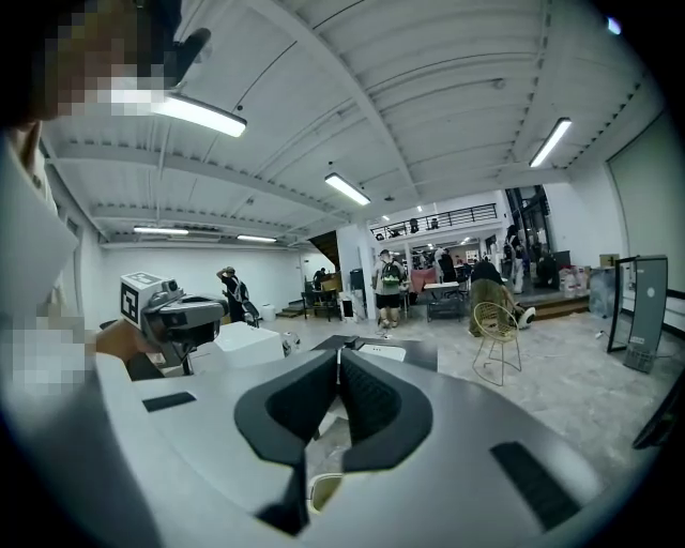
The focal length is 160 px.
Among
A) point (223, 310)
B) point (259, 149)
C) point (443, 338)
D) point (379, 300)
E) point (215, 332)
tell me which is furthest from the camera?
point (379, 300)

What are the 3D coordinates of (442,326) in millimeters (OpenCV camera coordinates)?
(1966, 1075, 2855)

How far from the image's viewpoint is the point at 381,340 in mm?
1142

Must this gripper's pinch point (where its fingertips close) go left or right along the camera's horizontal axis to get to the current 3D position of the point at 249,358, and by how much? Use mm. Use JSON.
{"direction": "left", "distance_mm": 1146}

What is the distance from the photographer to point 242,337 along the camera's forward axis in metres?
2.012

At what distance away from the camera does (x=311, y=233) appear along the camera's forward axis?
5347 mm

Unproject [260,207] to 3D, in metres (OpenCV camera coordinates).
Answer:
(-1.843, -1.466, 3.244)

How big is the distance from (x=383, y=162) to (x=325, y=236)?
11.383ft

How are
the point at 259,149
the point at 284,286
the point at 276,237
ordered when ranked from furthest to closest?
the point at 284,286 > the point at 276,237 > the point at 259,149

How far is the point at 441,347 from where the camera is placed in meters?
2.128

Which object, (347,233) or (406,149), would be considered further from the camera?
(347,233)

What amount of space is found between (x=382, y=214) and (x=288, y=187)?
2.368 m

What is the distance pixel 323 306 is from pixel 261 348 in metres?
3.159

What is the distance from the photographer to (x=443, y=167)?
7.697 ft

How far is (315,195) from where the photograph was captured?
317.6 centimetres

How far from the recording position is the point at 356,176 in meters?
2.626

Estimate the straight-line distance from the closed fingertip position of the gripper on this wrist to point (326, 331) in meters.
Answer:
3.904

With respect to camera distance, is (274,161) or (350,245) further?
(350,245)

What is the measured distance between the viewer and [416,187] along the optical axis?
3075 mm

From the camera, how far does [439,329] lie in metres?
2.794

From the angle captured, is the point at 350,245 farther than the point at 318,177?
Yes

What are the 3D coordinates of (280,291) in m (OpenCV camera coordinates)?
(-2.382, 0.713, 5.938)

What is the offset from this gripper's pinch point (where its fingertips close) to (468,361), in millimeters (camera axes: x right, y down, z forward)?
(1583, 1065, 1501)

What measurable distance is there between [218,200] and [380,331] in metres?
4.239

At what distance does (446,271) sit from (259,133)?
4.772m

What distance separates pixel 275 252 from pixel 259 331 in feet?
13.897

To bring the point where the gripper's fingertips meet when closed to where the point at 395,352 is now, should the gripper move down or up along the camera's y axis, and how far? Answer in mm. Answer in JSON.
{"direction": "down", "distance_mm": 450}
